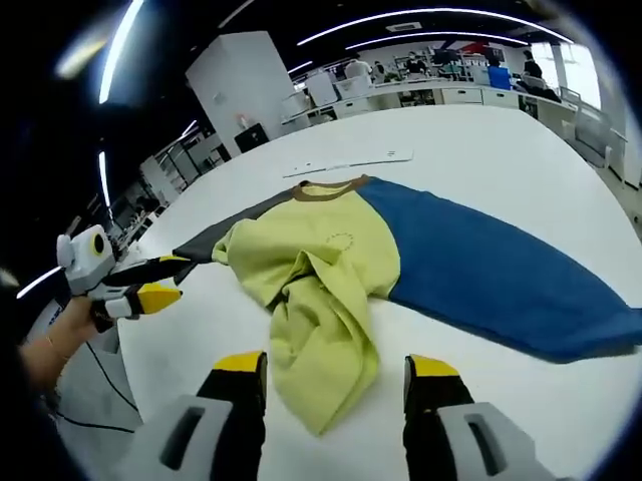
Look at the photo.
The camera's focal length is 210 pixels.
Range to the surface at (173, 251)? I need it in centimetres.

38.1 cm.

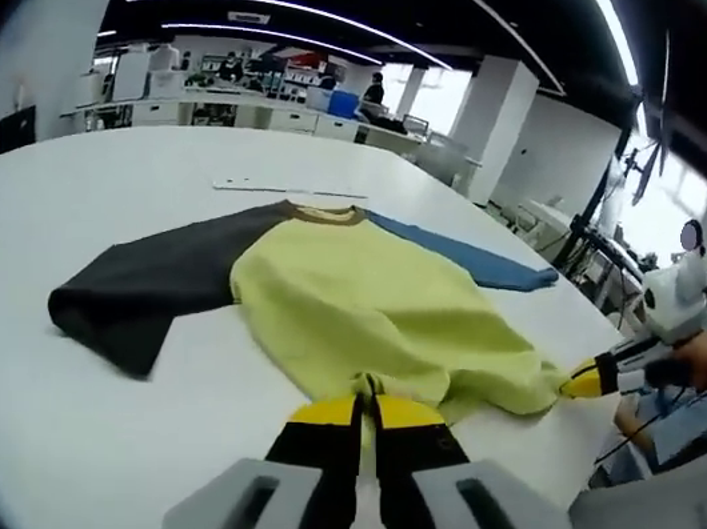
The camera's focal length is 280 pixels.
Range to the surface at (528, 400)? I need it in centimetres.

19.8 cm.

